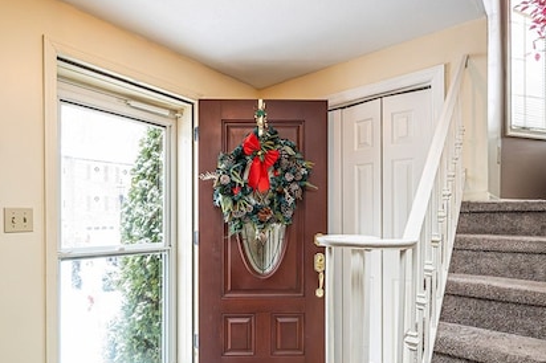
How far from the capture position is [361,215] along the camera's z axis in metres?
2.42

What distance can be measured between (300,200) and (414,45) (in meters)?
1.24

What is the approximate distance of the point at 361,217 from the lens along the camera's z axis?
7.93 feet

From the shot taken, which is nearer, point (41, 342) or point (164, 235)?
point (41, 342)

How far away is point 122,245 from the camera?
220 cm

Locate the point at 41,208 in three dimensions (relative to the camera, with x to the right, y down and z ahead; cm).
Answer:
(-119, 14, 159)

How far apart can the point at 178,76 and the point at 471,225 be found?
207cm

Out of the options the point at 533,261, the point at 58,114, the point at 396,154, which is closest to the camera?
the point at 533,261

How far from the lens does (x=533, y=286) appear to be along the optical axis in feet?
4.41

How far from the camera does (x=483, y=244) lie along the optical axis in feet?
5.42

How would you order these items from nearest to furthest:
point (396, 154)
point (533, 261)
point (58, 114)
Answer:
point (533, 261) → point (58, 114) → point (396, 154)

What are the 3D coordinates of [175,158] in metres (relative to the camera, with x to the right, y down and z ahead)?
(-0.77, -0.17, 2.56)

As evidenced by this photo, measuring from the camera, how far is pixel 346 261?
1.18m

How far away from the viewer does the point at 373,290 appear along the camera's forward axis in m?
2.30

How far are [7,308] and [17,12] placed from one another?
1417mm

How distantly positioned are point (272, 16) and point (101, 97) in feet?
3.90

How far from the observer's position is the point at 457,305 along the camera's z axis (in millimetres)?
1409

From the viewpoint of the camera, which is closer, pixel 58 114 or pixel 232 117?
pixel 58 114

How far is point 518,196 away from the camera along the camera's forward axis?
249 centimetres

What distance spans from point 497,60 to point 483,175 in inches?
33.0

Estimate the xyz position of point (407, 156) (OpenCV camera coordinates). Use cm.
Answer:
(88, -14, 227)

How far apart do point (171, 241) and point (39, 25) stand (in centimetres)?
154
